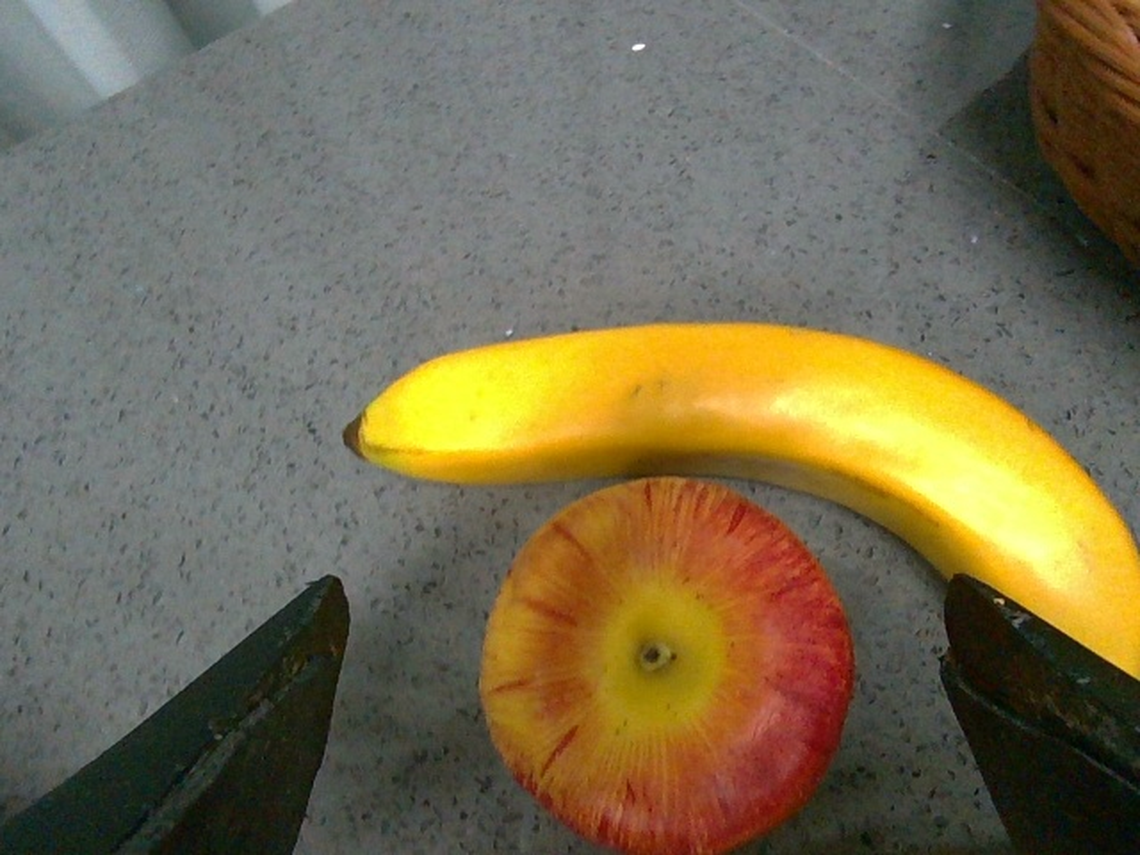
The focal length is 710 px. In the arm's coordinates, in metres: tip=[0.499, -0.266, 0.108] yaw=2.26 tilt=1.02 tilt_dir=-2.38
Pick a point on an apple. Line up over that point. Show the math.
Apple: at (668, 668)
Where the gripper would land: (632, 613)
Offset right in the picture ≈ 0.006 m
Offset up in the picture ≈ -0.009 m
Picture right, in the arm's axes = (cos(yaw), sin(yaw)) = (cos(2.26), sin(2.26)) = (-0.636, 0.772)
Picture up, in the arm's axes = (-sin(yaw), cos(yaw)) = (-0.772, -0.636)
Move = offset right × picture right + offset up × picture up = 0.006 × (-0.636, 0.772) + (-0.009) × (-0.772, -0.636) = (0.003, 0.010) m
Target = tip + move = (0.499, -0.266) + (0.003, 0.010) = (0.502, -0.256) m
Distance to move = √(0.003² + 0.010²) = 0.010 m
Lined up to begin with (within 0.02 m)? 0.010 < 0.02, so yes
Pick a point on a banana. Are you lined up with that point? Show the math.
Banana: at (749, 419)
Where the gripper would land: (632, 613)
Offset right in the picture ≈ 0.028 m
Offset up in the picture ≈ 0.050 m
Picture right, in the arm's axes = (cos(yaw), sin(yaw)) = (cos(2.26), sin(2.26)) = (-0.636, 0.772)
Picture up, in the arm's axes = (-sin(yaw), cos(yaw)) = (-0.772, -0.636)
Move = offset right × picture right + offset up × picture up = 0.028 × (-0.636, 0.772) + 0.050 × (-0.772, -0.636) = (-0.056, -0.010) m
Target = tip + move = (0.499, -0.266) + (-0.056, -0.010) = (0.443, -0.276) m
Distance to move = √((-0.056)² + (-0.010)²) = 0.057 m
Lined up (within 0.02 m)? 0.057 ≥ 0.02, so no
